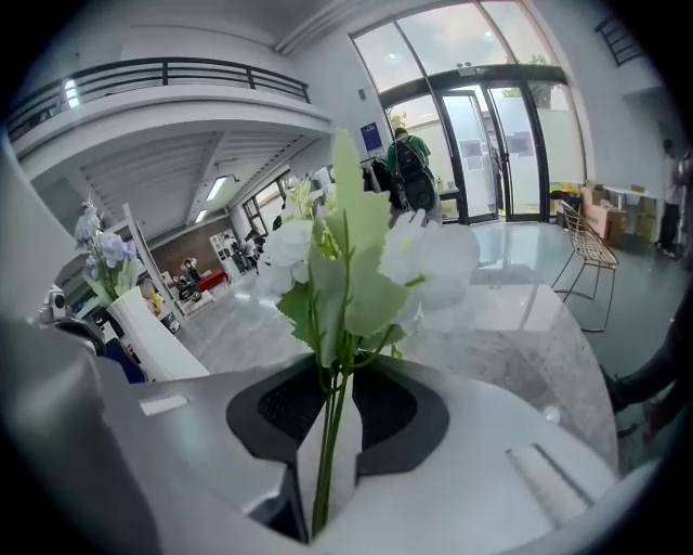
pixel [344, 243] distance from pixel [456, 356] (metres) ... 0.22
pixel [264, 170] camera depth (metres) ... 3.78
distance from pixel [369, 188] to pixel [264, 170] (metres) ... 3.25
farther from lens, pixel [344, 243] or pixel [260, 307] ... pixel [260, 307]
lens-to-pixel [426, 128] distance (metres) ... 2.07
